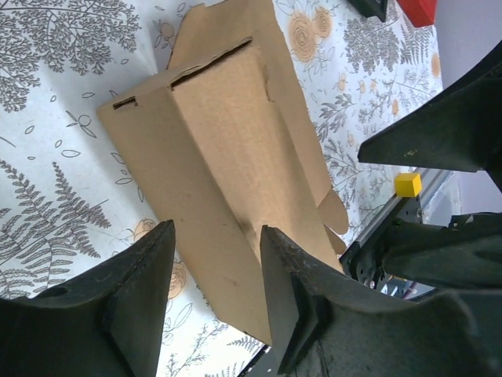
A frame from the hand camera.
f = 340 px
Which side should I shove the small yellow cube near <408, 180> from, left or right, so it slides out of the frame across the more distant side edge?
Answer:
Right
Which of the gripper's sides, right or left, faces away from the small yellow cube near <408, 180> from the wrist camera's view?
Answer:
Left
